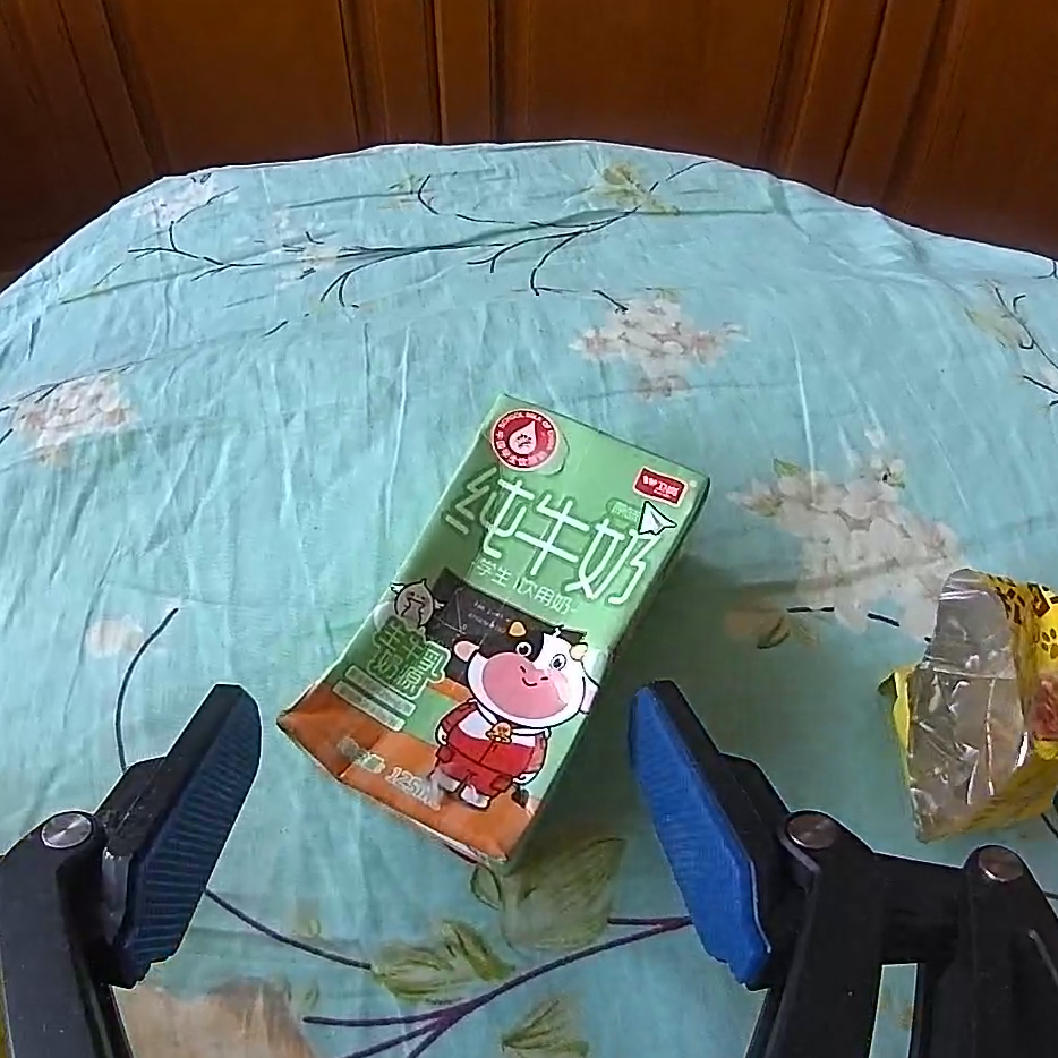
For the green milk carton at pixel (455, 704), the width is 41 millimeters.
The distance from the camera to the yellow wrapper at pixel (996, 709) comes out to 101 millimeters.
